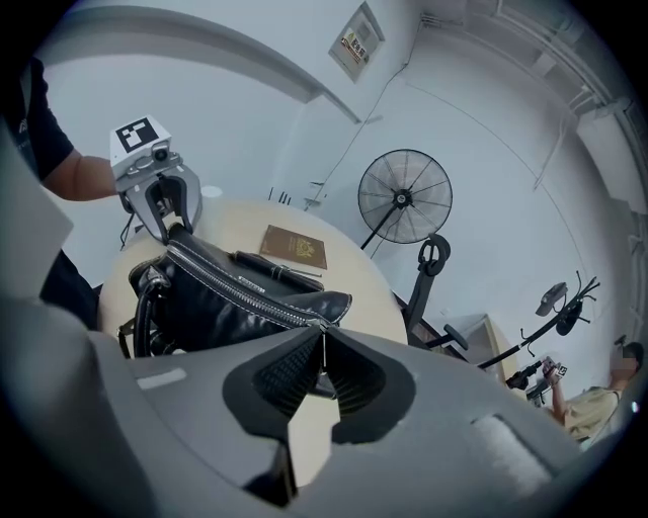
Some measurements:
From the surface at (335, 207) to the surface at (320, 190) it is 27 centimeters.
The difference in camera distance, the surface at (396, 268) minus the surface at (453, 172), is 60 centimeters.
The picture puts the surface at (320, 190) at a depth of 171 centimeters.
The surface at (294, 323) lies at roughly 11 centimeters from the camera.
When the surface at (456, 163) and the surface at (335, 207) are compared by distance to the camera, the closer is the surface at (456, 163).
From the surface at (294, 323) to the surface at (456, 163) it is 176 centimeters.
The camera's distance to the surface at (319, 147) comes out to 124 centimeters.
